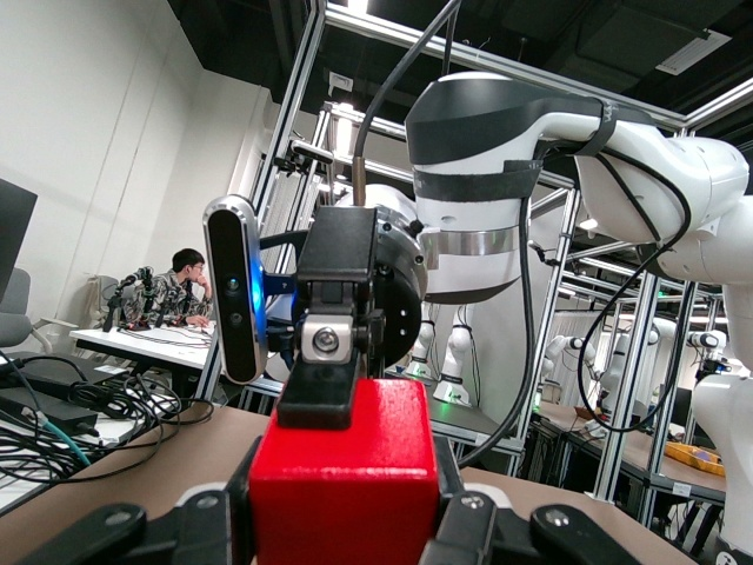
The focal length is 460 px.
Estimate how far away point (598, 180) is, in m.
0.46
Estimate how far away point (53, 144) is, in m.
3.16
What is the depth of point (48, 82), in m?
3.04
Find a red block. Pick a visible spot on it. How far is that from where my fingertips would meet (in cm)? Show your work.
Where the fingertips would meet: pixel (351, 459), depth ≈ 16.4 cm
Red block: pixel (344, 497), depth ≈ 10.8 cm
Ahead = object depth - fingertip depth = 10.8 - 16.4 = -5.6 cm
Right of the fingertips ≈ 0.2 cm
Down from the fingertips ≈ -1.2 cm
Straight-line distance = √(ahead² + right² + down²) = √((-5.6)² + 0.2² + (-1.2)²) = 5.7 cm
